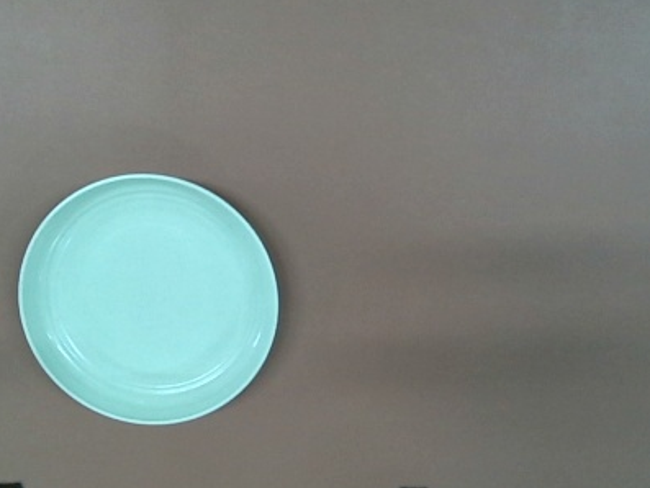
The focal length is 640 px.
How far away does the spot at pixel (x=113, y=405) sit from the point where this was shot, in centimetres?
The depth is 49.1 centimetres.
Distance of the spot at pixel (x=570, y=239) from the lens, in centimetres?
The spot at pixel (x=570, y=239) sits about 51.1 centimetres away.
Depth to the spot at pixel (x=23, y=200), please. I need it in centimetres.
Roughly 47.1 centimetres.
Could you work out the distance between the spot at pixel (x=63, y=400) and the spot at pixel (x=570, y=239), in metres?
roughly 0.428 metres
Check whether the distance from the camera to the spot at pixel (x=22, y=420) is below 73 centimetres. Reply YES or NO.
YES.
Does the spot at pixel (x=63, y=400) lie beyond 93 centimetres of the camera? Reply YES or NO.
NO.
